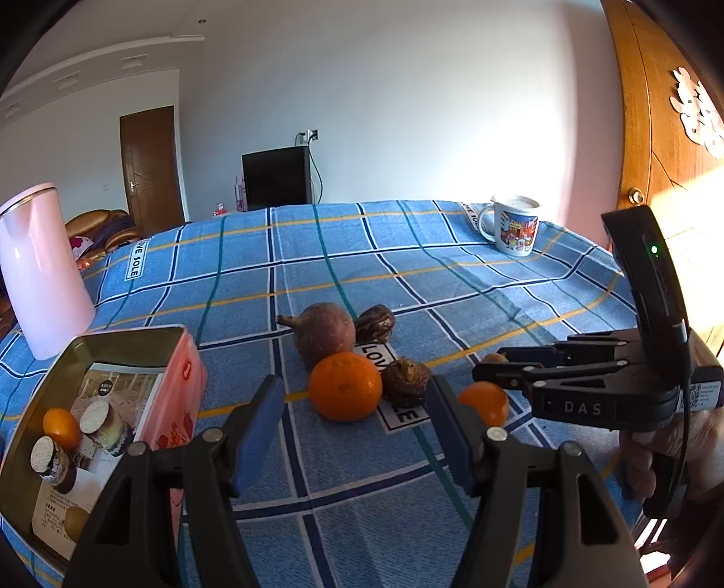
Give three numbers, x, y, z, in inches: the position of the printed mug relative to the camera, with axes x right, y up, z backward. [10.6, 6.3, -15.0]
